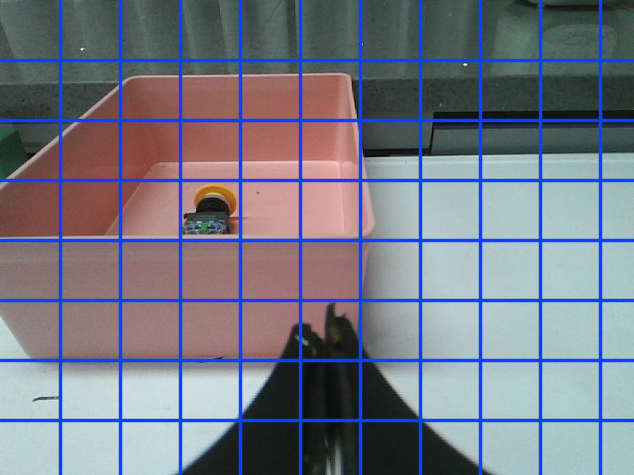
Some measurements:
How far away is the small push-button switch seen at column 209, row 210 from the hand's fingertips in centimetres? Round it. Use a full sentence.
The Euclidean distance from the gripper fingertips to the small push-button switch seen at column 209, row 210 is 33 cm.
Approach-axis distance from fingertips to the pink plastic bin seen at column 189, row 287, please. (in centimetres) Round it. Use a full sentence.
The forward offset of the pink plastic bin seen at column 189, row 287 from the gripper's fingertips along the approach axis is 15 cm.
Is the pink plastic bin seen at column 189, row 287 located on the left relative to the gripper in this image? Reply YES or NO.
YES
